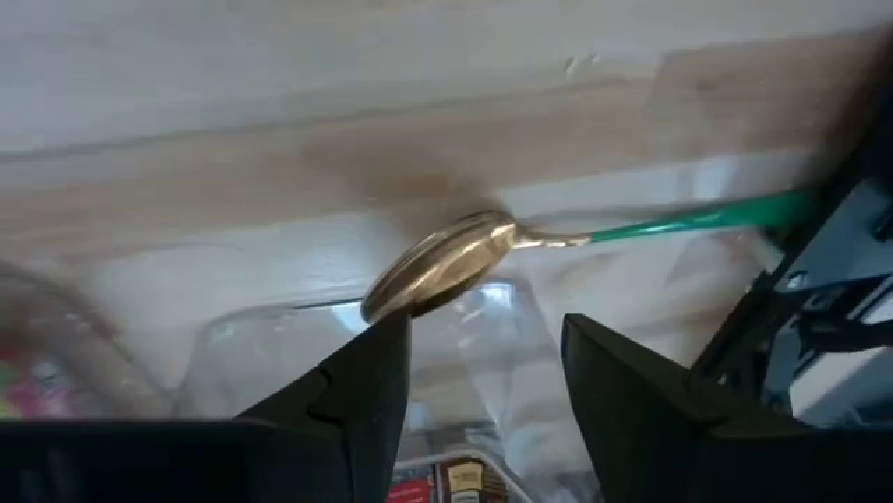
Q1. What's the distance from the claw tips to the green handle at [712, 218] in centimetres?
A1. Roughly 13.9 cm.

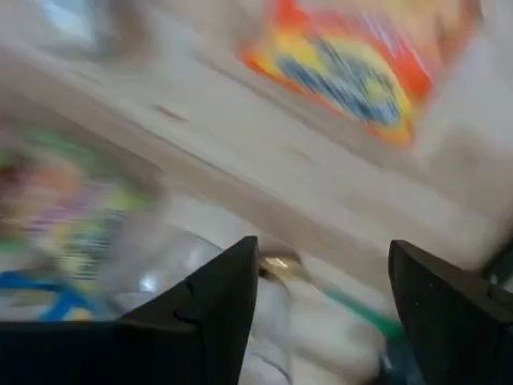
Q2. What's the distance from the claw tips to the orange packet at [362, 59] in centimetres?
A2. Roughly 18.2 cm.

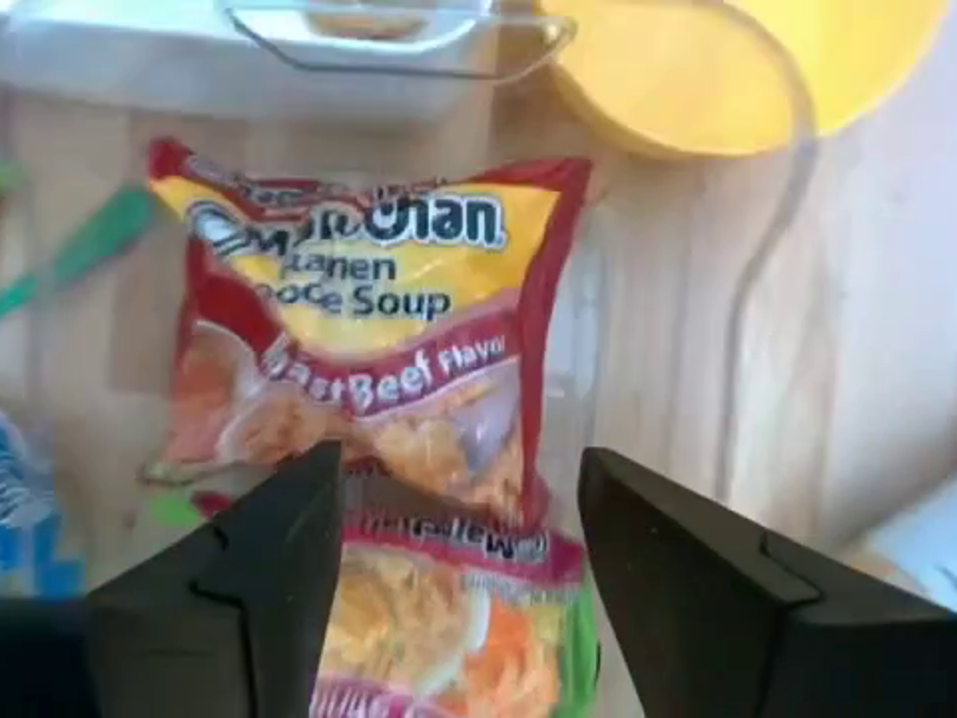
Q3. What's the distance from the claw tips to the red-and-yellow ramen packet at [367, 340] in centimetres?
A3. Roughly 7.2 cm.

